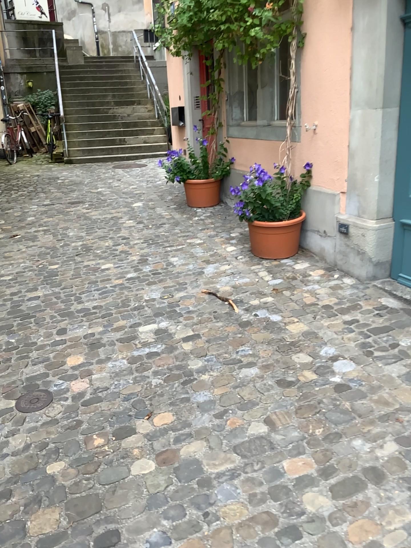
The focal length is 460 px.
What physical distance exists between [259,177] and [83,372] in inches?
89.2

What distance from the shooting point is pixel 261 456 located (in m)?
1.97

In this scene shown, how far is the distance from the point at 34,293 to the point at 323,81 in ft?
9.32

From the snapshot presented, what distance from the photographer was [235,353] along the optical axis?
8.93 feet

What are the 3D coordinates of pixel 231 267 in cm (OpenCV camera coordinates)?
(23, 0, 393)

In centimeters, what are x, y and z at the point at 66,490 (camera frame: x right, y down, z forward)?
(-56, 91, 186)

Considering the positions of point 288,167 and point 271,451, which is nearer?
point 271,451

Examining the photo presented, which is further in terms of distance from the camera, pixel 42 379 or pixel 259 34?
pixel 259 34

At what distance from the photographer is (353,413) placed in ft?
7.13

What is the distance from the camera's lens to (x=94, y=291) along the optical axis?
3617 mm

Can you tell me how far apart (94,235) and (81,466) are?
10.5 feet

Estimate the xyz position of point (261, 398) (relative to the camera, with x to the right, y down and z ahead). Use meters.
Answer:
(0.29, 0.66, 2.32)

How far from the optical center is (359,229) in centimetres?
347

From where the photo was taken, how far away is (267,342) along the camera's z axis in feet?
9.22

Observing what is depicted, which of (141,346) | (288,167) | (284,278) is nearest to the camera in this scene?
(141,346)

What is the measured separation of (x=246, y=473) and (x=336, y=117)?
271cm

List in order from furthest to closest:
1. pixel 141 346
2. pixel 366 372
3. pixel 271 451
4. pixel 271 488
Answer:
pixel 141 346 → pixel 366 372 → pixel 271 451 → pixel 271 488

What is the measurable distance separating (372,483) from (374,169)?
2.24 metres

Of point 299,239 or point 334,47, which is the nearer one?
point 334,47

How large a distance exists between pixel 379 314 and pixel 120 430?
6.07 ft

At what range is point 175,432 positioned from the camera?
2.13 metres

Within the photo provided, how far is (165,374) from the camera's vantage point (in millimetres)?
2557

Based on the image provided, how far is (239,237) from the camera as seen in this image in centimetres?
461
